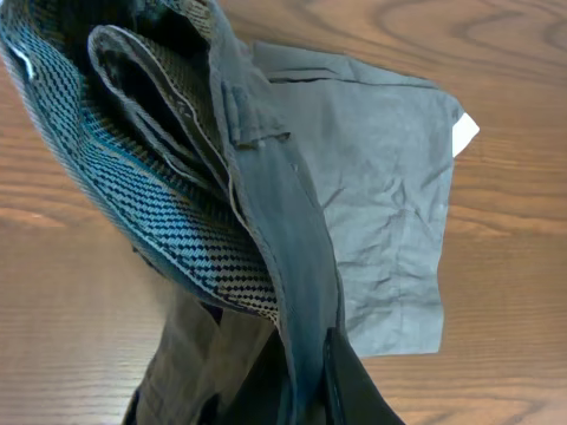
Can you tell how far the spot at (x=451, y=133) is from the camera?
Options: 0.14 m | 0.24 m | 0.74 m | 0.42 m
0.42 m
How far does the spot at (x=64, y=220) lie from the point of view of this shot?
Options: 0.19 m | 0.34 m
0.34 m
What depth does the camera see the spot at (x=415, y=184) at?
Options: 0.40 m | 1.12 m | 0.80 m | 0.57 m
0.40 m
